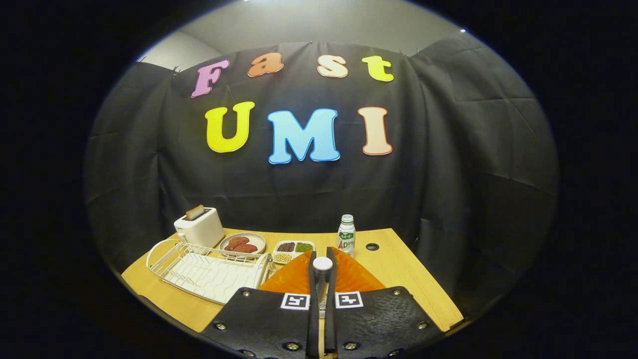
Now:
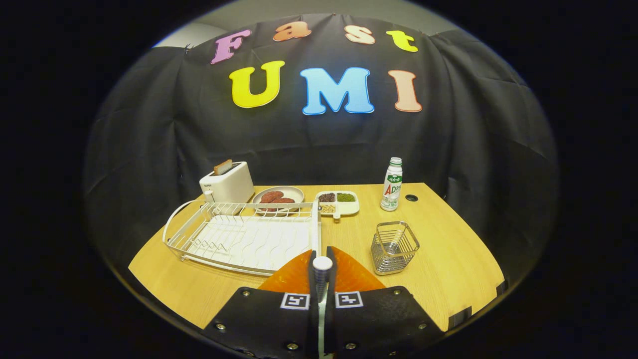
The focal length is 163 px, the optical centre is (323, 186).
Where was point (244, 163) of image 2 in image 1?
[214, 210]
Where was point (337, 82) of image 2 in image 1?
[303, 127]
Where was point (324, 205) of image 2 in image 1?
[282, 254]
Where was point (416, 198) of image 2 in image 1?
[377, 247]
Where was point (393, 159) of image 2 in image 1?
[344, 218]
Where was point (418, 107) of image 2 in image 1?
[388, 149]
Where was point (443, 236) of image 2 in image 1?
hidden
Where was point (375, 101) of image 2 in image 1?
[341, 147]
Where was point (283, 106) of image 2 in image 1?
[252, 153]
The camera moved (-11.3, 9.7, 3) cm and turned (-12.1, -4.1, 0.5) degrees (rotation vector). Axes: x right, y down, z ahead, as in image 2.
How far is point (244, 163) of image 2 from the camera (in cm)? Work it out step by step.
In image 1: (214, 210)
Lens distortion: too large to triangulate
Depth by eye ≈ 59.7 cm
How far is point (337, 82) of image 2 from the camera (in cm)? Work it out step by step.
In image 1: (303, 127)
Lens distortion: too large to triangulate
Depth by eye ≈ 61.0 cm
